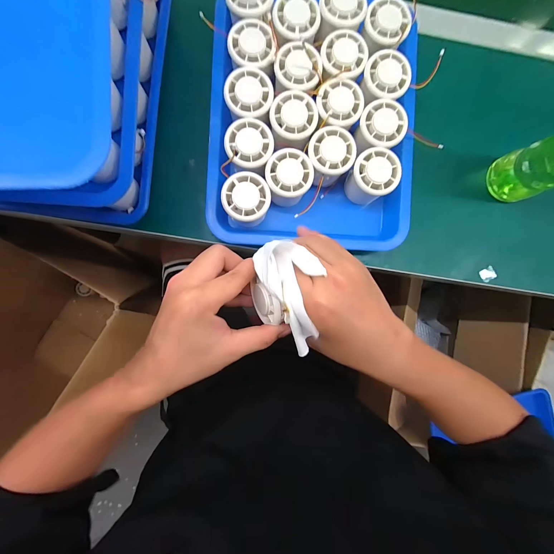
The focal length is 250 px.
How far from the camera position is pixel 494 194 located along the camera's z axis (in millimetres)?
370

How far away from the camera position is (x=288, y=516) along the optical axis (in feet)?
0.991

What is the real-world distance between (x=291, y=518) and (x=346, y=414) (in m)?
0.132

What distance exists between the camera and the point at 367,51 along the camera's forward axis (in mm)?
307

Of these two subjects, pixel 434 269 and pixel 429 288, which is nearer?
pixel 434 269

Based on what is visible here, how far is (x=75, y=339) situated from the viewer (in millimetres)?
1045

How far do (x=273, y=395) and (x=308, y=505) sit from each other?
12.8 centimetres

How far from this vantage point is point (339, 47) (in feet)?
1.003

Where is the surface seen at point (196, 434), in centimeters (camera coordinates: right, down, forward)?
(-10.6, 20.8, 33.5)

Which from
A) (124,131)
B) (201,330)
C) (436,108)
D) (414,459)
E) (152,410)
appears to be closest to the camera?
(201,330)

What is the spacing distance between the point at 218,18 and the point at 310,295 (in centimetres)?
37.2

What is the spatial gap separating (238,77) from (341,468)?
491 millimetres

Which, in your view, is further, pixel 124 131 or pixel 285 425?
pixel 285 425

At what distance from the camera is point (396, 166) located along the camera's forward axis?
0.305 meters

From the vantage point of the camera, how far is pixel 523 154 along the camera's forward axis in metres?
0.321

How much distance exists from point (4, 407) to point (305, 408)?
1.133 m

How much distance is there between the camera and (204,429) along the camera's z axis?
339 mm

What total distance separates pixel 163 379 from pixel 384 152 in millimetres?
333

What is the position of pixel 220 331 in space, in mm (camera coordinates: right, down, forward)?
(-46, 44, 209)

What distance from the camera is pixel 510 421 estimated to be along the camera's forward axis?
0.246 metres

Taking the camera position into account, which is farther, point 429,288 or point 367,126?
point 429,288

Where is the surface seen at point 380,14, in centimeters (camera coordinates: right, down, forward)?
(12.5, -31.7, 30.7)

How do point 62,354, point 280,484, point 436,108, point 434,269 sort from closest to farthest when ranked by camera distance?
point 280,484 < point 434,269 < point 436,108 < point 62,354
